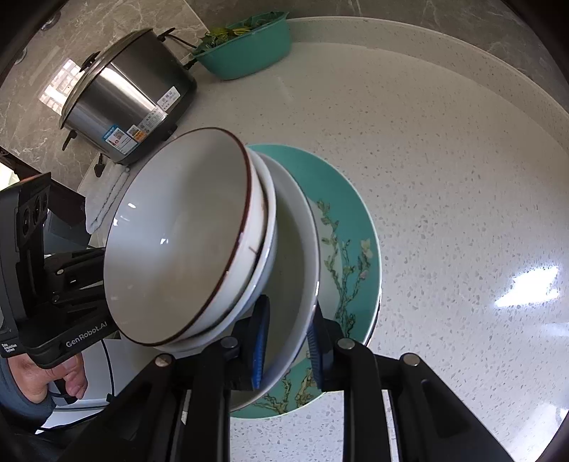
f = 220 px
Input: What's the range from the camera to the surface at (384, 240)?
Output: 14.8 centimeters.
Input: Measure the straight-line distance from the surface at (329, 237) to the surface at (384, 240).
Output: 4.9 centimeters.
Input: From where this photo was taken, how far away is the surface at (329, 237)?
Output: 13.1 centimeters.
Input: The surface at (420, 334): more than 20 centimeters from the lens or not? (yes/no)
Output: No.
